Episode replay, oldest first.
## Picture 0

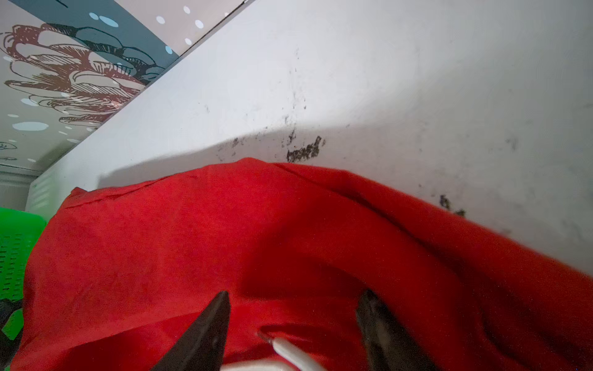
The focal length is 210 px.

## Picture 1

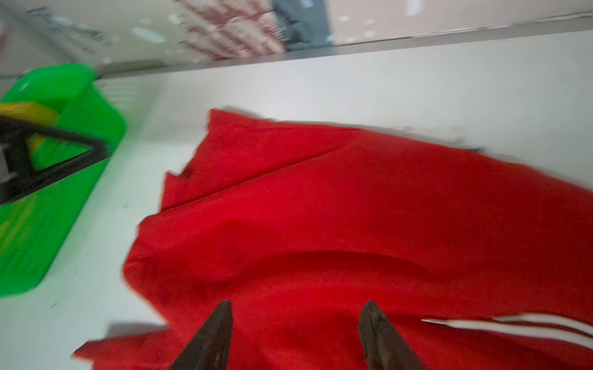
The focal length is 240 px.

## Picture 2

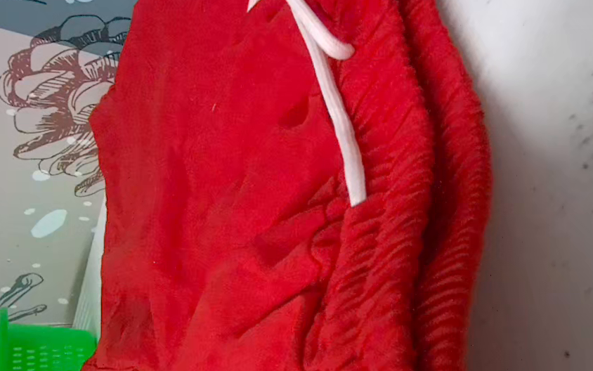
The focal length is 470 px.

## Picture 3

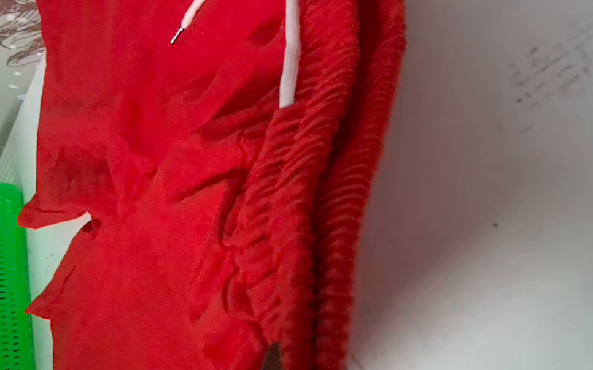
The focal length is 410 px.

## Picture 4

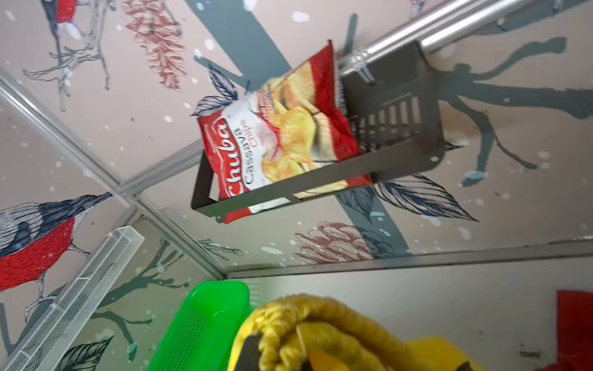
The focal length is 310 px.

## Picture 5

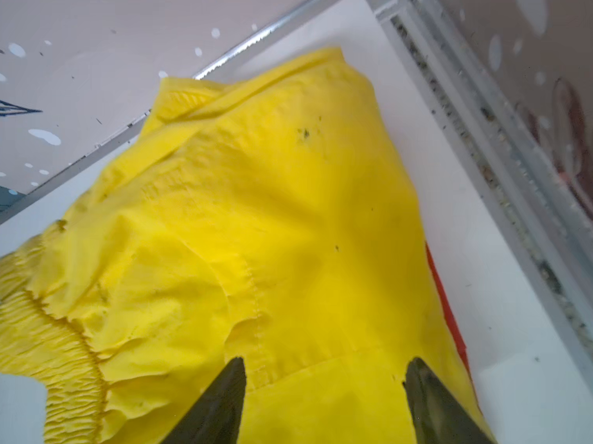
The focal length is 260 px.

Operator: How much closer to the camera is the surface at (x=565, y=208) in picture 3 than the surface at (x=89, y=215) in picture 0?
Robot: 62 millimeters
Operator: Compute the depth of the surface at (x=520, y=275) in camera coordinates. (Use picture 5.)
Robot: 164 millimeters
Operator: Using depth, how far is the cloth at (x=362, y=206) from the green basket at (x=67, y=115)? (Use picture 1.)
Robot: 436 millimeters
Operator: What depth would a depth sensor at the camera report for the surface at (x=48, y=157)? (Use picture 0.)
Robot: 496 millimeters
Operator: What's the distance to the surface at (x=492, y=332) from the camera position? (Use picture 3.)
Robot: 161 millimeters
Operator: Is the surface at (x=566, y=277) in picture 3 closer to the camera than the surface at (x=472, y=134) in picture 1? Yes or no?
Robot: yes
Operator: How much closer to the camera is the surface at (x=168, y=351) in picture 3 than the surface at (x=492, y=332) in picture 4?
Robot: 210 millimeters
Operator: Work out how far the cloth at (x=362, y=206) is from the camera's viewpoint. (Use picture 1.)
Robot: 244 millimeters
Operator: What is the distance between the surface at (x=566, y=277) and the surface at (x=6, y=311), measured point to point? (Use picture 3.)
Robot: 622 millimeters
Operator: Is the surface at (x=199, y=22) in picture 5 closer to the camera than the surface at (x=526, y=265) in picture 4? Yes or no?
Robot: yes
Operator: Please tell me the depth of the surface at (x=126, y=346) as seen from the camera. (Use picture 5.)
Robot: 176 millimeters
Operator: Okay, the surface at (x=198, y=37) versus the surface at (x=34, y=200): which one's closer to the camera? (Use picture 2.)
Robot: the surface at (x=198, y=37)
